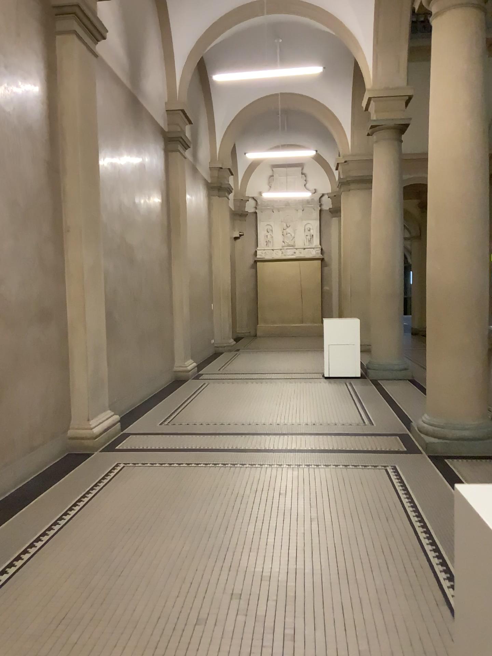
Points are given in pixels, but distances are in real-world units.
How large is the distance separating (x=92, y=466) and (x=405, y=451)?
2688 mm

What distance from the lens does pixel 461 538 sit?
4.08ft

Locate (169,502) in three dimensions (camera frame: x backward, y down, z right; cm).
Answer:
(-384, 124, -55)

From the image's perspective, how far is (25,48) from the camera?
4348 millimetres

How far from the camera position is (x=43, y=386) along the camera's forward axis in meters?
4.83

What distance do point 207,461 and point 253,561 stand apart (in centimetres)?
183

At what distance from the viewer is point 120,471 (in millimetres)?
4504

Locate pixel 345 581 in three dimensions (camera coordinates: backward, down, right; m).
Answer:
(-2.75, 1.29, 0.50)

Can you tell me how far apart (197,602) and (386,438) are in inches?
111

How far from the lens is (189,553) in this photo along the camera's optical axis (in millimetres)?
3072

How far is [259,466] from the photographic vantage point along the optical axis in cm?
459

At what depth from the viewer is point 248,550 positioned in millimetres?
3086

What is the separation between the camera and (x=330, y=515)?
3564 millimetres

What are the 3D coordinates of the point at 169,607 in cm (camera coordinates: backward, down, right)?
(-257, 133, -37)

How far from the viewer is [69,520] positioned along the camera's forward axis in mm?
3588

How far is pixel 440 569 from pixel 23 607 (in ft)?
6.69
